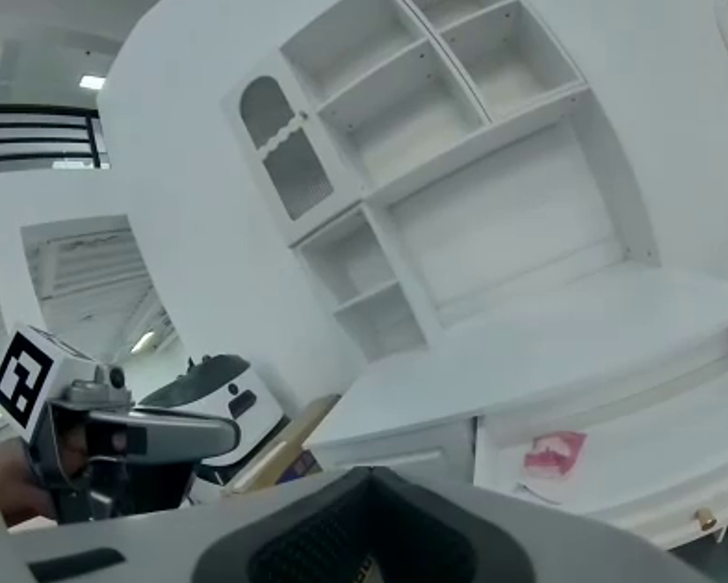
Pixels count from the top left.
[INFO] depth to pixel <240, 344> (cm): 149.2
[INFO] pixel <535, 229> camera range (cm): 85.8
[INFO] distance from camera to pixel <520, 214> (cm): 87.0
